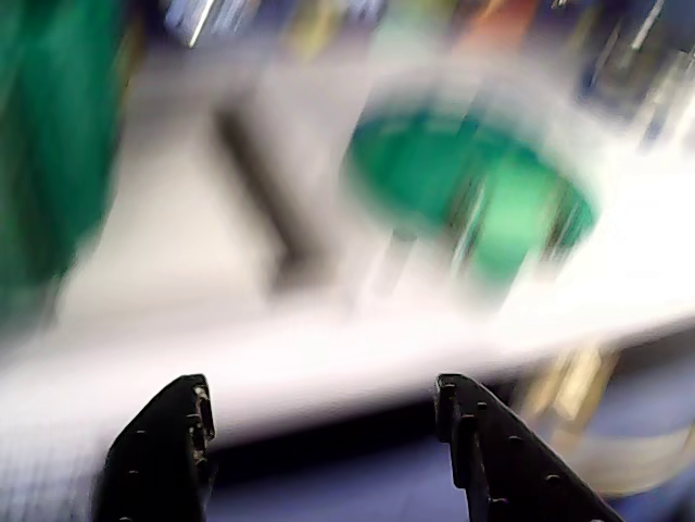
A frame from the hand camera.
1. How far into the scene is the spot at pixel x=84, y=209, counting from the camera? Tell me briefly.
Around 10.4 inches.
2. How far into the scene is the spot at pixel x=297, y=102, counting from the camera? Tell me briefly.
Around 16.2 inches.
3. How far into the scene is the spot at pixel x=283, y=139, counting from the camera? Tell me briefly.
Around 15.0 inches.
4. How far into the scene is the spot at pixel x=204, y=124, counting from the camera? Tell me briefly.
Around 15.0 inches.
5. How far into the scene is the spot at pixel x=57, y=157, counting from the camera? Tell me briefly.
Around 9.3 inches.
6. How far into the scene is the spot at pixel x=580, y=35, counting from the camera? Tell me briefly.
Around 20.6 inches.
